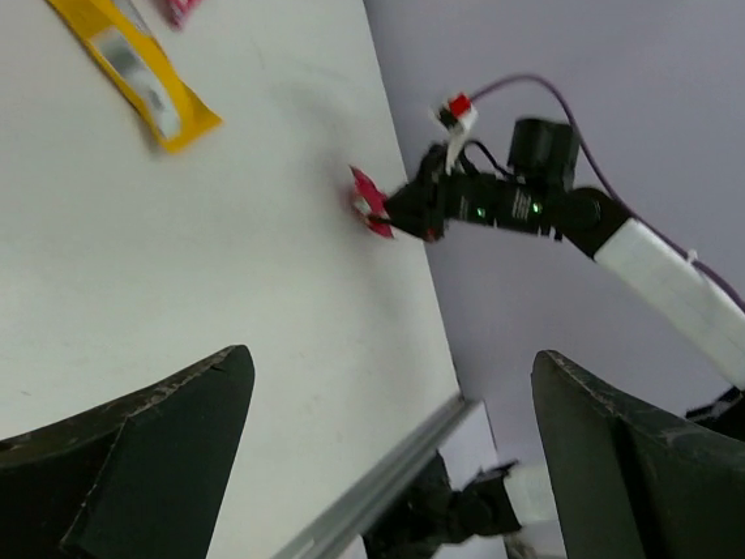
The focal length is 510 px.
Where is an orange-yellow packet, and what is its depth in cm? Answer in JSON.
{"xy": [97, 9], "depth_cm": 37.0}
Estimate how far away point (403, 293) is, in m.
0.726
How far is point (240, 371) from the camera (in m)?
0.142
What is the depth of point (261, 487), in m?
0.447
